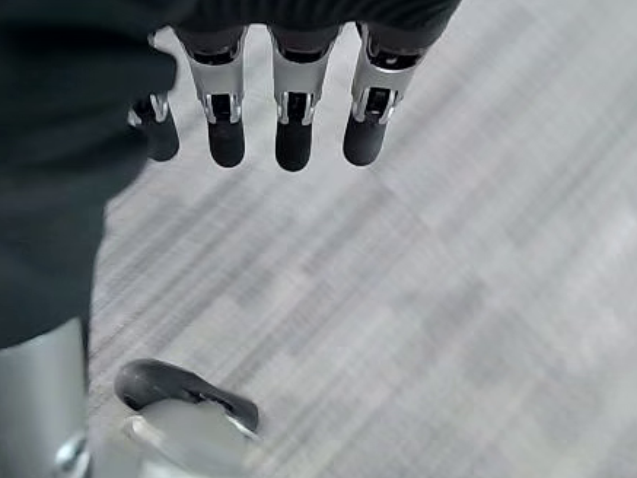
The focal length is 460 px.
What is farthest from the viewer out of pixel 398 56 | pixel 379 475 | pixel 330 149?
pixel 330 149

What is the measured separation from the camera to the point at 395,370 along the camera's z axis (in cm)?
62.1

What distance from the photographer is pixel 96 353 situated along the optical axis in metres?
0.561

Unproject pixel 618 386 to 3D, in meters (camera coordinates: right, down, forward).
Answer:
(0.402, 0.201, 0.667)

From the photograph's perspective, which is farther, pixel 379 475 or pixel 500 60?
pixel 500 60

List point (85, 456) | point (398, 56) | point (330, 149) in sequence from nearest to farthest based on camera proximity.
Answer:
point (85, 456) → point (398, 56) → point (330, 149)

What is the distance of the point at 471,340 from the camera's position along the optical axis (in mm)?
645

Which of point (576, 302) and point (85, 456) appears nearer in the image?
point (85, 456)

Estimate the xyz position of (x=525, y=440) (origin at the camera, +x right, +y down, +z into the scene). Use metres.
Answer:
(0.269, 0.266, 0.634)

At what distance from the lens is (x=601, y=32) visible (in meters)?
0.766

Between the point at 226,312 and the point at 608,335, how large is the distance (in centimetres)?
52.4

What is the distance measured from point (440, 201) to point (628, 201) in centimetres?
27.5

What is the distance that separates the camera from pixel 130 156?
60 mm

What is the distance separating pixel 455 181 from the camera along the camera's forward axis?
0.684 m

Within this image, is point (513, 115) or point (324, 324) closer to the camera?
point (324, 324)

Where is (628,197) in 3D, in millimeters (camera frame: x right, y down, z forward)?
(442, -59, 720)

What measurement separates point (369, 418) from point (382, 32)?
1.861 feet

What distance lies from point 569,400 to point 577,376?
34 mm

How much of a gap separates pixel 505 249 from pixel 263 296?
34.4 centimetres

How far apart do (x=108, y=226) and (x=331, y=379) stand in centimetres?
36.3

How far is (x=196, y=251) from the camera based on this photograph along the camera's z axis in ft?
1.994

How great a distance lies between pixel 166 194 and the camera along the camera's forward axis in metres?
0.616

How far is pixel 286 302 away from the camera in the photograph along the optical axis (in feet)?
2.014
